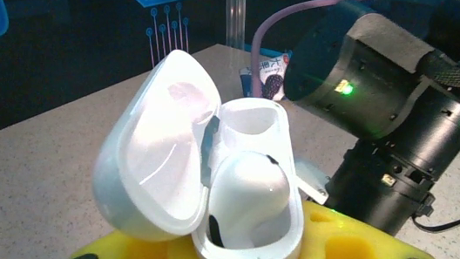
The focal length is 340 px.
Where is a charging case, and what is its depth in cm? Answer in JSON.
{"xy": [152, 194], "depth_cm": 5.4}
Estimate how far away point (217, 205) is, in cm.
6.1
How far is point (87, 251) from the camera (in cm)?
6.4
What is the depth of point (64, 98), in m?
0.608
